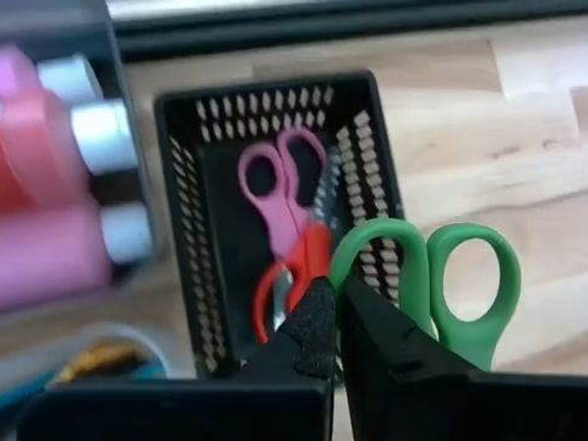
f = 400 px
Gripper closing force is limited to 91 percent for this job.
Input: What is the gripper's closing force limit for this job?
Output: The closing force limit is 91 percent.
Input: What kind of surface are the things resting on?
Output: They are on a light wooden surface.
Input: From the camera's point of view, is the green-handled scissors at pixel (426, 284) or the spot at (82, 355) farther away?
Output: Comparing the spot at (82, 355) with the green-handled scissors at pixel (426, 284), the object at greater depth is the spot at (82, 355).
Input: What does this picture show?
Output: A dark gripper holds a pair of green-handled scissors beside a black perforated basket containing pink-handled and red-handled scissors, with some pink and red containers with white ends off to the left.
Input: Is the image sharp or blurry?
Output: The image is somewhat blurry, especially in the background.
